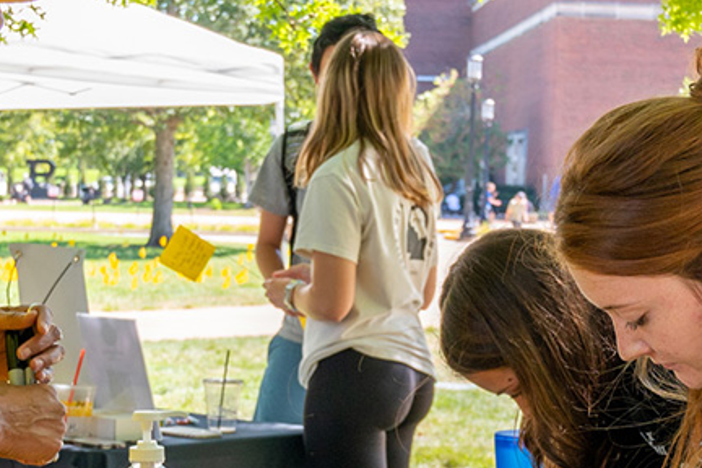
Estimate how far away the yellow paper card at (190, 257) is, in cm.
288.5
